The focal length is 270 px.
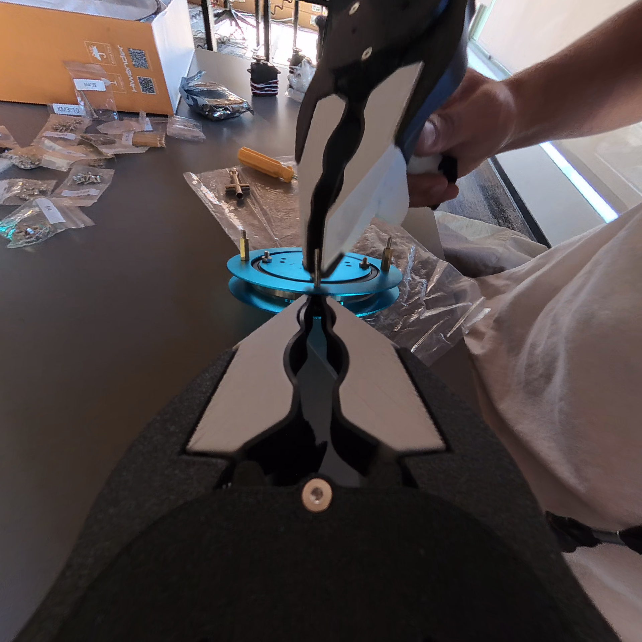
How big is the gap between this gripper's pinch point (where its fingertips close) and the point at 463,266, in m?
0.382

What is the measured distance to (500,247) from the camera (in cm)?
44.3

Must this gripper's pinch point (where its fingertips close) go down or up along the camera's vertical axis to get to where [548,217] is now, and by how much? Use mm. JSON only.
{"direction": "up", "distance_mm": 626}

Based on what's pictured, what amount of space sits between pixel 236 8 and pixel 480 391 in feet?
17.348

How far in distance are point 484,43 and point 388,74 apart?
4705mm

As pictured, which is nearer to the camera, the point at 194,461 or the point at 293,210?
the point at 194,461

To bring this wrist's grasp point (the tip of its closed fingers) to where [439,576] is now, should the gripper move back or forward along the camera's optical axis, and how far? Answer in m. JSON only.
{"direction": "back", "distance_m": 0.111}

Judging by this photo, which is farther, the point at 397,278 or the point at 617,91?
the point at 617,91

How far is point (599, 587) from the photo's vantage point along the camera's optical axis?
16.1 centimetres

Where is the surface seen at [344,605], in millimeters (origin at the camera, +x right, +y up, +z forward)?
(3, -41, 39)

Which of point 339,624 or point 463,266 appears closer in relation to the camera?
point 339,624

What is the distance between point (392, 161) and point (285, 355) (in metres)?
0.101

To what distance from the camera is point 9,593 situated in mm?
112

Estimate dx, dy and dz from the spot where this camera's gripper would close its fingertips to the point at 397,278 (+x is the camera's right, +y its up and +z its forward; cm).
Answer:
(4.9, 1.3, 2.2)

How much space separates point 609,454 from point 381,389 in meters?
0.182

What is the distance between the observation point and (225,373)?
3.32 inches

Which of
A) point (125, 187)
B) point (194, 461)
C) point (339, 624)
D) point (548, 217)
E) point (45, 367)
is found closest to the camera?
point (339, 624)

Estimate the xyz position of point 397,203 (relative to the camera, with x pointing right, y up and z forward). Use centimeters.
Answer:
(4.5, 6.9, 15.8)

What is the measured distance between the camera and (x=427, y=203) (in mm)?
211

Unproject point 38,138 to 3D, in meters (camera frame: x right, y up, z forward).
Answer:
(-0.306, 0.198, 0.292)

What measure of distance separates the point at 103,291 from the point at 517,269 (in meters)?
0.381

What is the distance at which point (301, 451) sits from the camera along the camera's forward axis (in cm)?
16.0

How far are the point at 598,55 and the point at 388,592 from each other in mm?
322

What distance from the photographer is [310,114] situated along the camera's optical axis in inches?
6.25

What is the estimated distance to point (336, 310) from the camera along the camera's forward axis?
11.7 centimetres

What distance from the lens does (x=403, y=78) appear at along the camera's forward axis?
0.125 m

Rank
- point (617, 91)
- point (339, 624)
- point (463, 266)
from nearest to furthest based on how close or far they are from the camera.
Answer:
point (339, 624) < point (617, 91) < point (463, 266)
